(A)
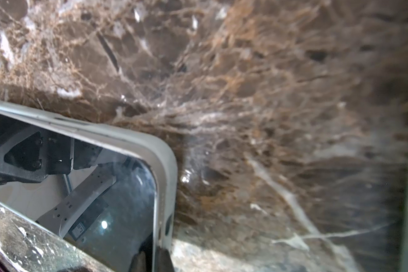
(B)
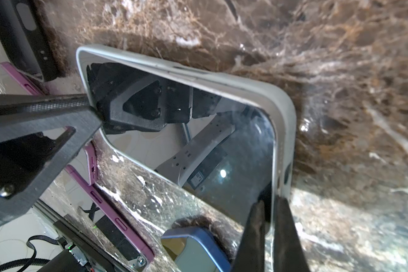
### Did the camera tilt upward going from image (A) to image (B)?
no

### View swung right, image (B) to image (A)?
yes

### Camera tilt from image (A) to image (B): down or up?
down

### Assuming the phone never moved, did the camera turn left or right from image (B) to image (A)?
right

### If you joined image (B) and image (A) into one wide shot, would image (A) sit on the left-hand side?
no

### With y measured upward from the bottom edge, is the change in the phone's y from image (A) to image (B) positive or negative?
positive

